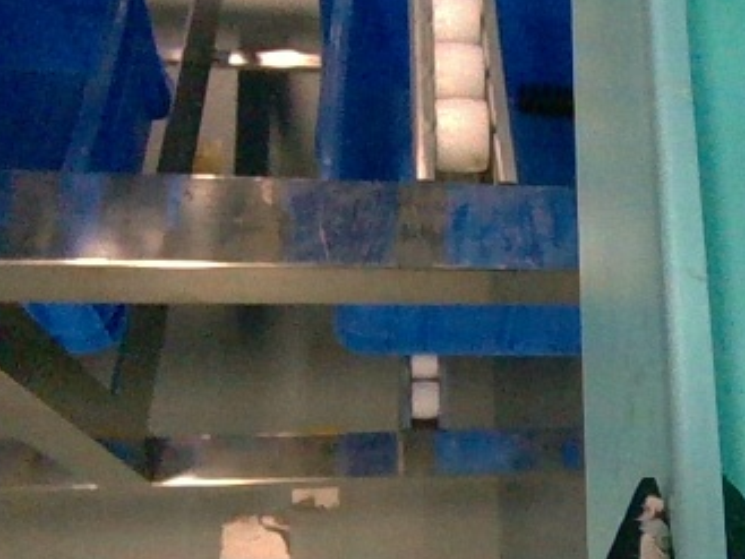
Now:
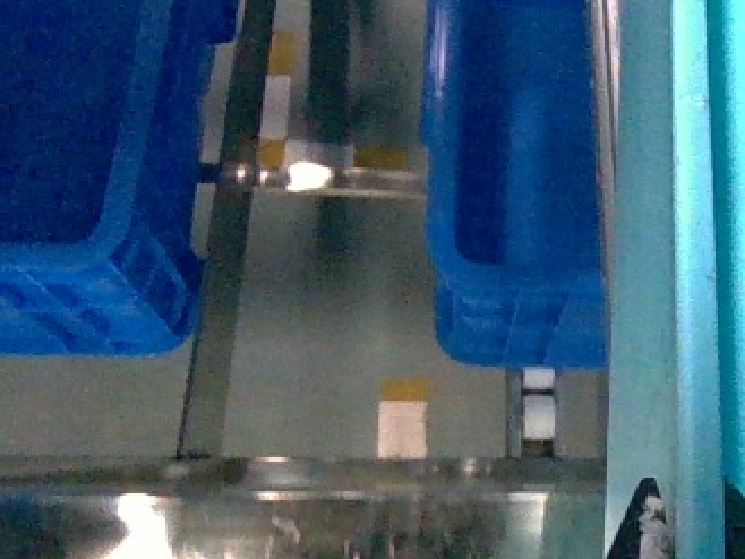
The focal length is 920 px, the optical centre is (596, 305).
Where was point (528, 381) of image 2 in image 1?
[416, 369]
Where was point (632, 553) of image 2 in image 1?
on the gripper
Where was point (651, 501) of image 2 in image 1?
on the gripper
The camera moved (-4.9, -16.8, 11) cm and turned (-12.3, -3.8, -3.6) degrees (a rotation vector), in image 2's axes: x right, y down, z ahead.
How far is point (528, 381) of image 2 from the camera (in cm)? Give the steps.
In image 1: (416, 369)
Lens distortion: small
Without the rotation = (416, 369) rotated by (12.3, 3.8, 3.6) degrees = (480, 161)
Parallax in y = 161 − 381 = -220 px
Pixels from centre = 161 − 305 = -144 px
Depth = (focal length × move down − pixels from centre × move ahead) ÷ parallax = (920 × (-16.8) − (-144) × 11) ÷ (-220) = (-15456 − (-1584)) ÷ (-220) = -13872 ÷ (-220) = 63.1 cm
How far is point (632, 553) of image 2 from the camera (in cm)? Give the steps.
In image 1: it moves with the camera, so can't triangulate
Depth ≈ 8.1 cm
